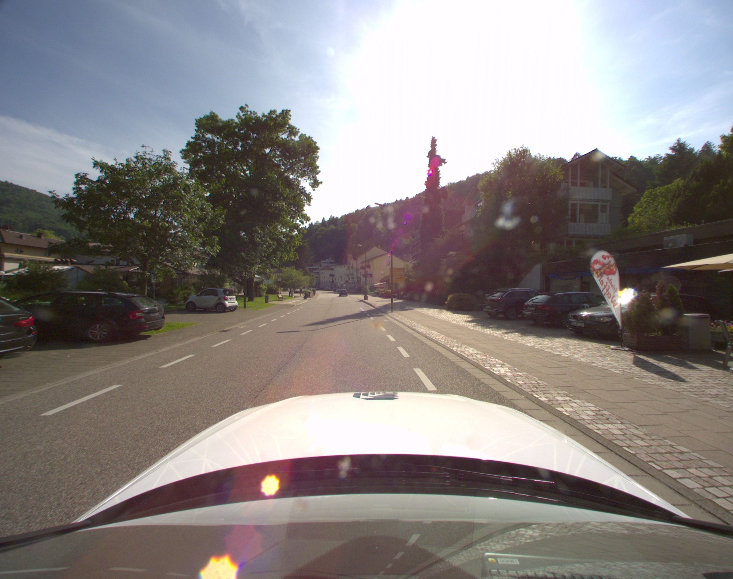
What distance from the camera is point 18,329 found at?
17.4 ft

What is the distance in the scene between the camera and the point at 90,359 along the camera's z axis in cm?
623

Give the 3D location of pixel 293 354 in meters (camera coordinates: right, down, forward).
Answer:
(-1.89, 1.58, 6.63)

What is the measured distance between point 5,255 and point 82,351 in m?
64.2

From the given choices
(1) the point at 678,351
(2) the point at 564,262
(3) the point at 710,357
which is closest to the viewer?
(3) the point at 710,357

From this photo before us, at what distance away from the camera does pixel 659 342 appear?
6.85 metres

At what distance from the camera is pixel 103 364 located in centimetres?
595

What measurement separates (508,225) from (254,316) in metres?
20.7

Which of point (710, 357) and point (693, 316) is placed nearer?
point (710, 357)

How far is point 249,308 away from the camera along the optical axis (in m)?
22.5

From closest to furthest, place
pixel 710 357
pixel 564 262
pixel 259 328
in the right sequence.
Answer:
pixel 710 357 → pixel 259 328 → pixel 564 262

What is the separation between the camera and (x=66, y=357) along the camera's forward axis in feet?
20.6

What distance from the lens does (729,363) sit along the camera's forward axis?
18.4 feet

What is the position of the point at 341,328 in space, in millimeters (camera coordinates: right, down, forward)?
(-1204, 1597, 10912)

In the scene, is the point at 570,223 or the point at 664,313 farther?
the point at 570,223

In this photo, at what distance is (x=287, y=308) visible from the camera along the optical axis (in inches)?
957

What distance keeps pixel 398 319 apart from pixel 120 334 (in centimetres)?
1067

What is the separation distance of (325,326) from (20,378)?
7979 mm

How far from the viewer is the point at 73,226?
347 inches

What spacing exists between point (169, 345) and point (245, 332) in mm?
2699

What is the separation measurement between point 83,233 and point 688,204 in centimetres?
3578

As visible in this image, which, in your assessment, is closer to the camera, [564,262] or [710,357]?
[710,357]

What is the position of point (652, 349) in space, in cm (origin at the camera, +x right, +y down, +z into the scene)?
(704, 152, 687)
